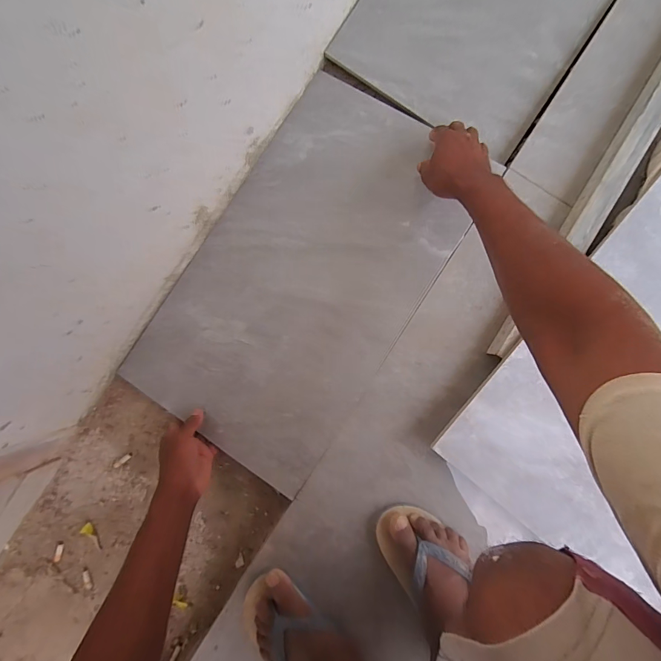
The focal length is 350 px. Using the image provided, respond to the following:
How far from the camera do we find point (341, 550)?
530 millimetres

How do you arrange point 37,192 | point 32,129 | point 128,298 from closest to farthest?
point 32,129, point 37,192, point 128,298

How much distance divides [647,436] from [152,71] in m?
0.452

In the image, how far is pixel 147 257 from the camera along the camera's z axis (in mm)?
464

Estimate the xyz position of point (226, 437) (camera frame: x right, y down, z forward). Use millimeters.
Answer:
(-160, 165, 544)

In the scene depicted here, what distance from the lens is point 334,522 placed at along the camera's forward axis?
0.529 metres

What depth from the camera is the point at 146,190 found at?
38.9 centimetres

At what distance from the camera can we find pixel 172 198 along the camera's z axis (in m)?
0.440

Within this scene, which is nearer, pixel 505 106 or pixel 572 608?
pixel 572 608

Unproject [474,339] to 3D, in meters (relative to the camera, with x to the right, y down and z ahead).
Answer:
(0.220, 0.013, 0.539)

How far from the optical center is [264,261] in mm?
555

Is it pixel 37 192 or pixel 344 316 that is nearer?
pixel 37 192

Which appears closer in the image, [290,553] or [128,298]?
[128,298]

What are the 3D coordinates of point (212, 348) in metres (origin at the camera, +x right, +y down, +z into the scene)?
(-0.186, 0.028, 0.559)

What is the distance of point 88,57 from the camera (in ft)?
0.850

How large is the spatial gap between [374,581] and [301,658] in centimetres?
13.5

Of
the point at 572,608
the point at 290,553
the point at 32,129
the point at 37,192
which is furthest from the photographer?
the point at 290,553

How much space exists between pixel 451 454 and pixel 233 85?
0.539 m

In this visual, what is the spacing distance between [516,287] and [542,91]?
17.28 inches

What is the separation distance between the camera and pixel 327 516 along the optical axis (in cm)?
52.9

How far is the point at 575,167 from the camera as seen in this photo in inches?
21.43

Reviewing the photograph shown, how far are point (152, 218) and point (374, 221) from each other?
1.018ft

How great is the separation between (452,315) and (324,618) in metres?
0.492
